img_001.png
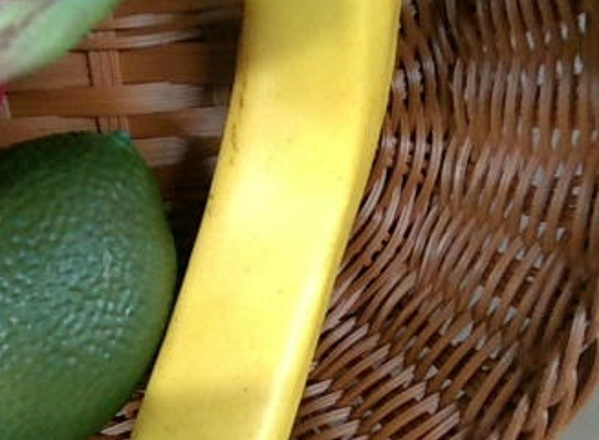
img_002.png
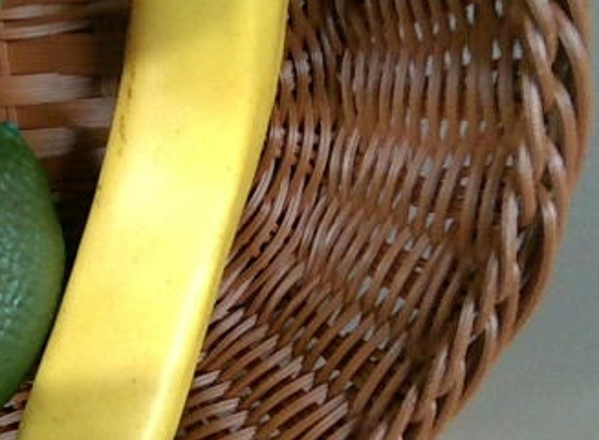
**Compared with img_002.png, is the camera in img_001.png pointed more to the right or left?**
left

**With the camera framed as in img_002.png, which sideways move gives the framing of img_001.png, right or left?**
left

